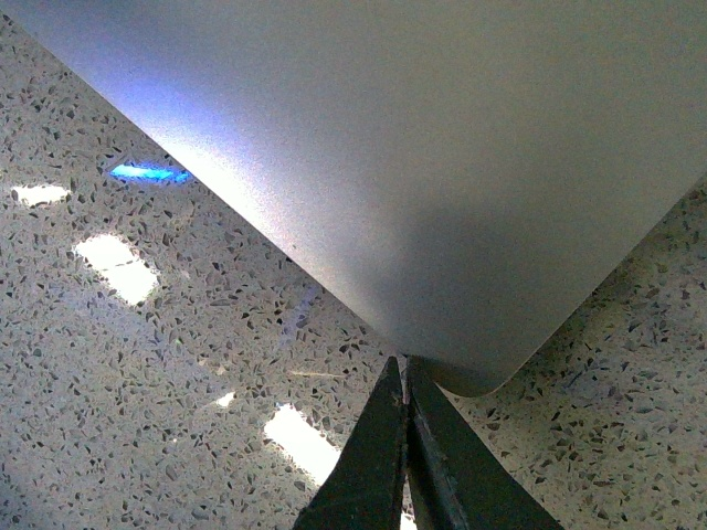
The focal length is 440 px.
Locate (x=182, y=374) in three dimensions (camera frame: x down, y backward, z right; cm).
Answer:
(3.0, -12.6, -4.9)

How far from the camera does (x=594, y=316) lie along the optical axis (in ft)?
0.348

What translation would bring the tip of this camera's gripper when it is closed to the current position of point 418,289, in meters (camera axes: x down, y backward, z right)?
(-0.018, -0.003, 0.007)

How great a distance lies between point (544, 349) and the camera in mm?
109

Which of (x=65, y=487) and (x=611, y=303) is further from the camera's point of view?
(x=65, y=487)

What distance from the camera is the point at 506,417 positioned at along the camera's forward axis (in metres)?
0.112

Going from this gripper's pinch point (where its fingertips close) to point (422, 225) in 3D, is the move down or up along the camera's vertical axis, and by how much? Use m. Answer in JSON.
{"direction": "up", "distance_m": 0.033}

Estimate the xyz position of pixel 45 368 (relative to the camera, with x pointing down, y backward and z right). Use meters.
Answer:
(0.030, -0.134, -0.095)

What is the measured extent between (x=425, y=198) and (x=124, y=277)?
8.9cm

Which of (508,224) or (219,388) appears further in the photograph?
(219,388)

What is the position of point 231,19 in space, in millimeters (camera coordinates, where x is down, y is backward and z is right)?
(-60, -104, -29)

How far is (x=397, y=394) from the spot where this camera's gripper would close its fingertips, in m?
0.016

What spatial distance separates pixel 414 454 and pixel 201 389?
70 mm

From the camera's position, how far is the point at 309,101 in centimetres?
10.2

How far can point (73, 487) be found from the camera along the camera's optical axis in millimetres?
136

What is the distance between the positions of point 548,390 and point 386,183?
6.6 centimetres

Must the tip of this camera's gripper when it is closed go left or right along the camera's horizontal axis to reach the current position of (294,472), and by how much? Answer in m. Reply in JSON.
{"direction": "left", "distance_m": 0.025}

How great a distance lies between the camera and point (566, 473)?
11.1cm

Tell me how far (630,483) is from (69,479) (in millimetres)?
161

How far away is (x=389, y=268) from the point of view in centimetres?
10.4

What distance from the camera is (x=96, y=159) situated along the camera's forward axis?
0.126m

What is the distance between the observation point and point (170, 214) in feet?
0.404

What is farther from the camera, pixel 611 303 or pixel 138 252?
pixel 138 252

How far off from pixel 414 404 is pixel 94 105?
0.393 ft

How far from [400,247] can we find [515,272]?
0.026 m
